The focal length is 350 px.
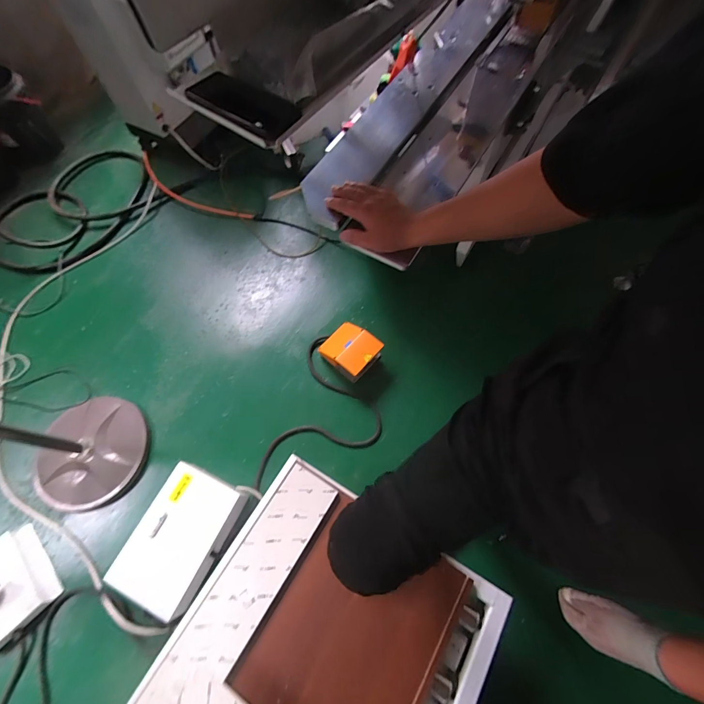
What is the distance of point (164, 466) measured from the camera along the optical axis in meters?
1.405

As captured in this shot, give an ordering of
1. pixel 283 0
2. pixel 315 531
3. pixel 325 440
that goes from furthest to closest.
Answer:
1. pixel 325 440
2. pixel 315 531
3. pixel 283 0

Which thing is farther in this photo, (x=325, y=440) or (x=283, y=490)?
(x=325, y=440)

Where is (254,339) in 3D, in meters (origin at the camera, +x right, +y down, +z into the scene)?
(-0.428, -0.054, 1.545)

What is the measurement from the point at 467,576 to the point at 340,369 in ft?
2.766

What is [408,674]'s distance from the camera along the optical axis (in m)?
0.855

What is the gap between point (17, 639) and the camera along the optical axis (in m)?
1.122

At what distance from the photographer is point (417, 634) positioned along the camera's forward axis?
88.8 cm

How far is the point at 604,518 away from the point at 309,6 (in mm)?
950

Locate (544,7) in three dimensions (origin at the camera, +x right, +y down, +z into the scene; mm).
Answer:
(443, -789, 803)

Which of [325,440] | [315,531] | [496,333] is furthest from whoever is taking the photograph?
[496,333]

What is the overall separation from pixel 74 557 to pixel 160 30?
1584 millimetres

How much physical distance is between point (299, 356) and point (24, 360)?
1204mm

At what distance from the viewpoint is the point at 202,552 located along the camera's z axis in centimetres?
115.6

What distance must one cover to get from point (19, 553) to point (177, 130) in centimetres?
195.1

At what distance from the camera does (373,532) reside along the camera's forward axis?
1.724 ft

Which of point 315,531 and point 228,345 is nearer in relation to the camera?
point 315,531

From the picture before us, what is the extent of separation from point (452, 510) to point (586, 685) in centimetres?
165.5

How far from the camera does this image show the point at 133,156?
6.697 feet

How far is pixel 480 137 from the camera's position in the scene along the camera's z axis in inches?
42.71

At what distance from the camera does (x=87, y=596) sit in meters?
1.160

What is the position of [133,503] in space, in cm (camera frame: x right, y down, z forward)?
(-82.7, 57.5, 132.7)

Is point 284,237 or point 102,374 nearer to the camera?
point 102,374
